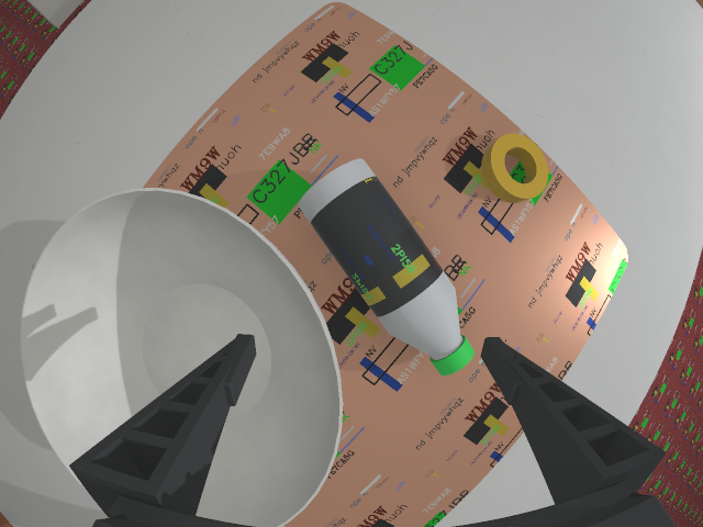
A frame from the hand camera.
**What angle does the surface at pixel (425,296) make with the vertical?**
About 84 deg

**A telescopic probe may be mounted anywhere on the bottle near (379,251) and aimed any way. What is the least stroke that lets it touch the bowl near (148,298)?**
About 3 centimetres

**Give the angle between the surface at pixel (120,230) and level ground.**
About 70 deg

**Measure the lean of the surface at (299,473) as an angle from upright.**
About 17 deg

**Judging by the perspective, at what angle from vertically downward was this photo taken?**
About 4 deg

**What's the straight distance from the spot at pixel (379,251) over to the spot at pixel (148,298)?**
About 19 centimetres

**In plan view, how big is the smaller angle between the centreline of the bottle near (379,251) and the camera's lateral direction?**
About 55 deg

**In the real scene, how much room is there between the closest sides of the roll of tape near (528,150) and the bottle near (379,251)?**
About 8 centimetres

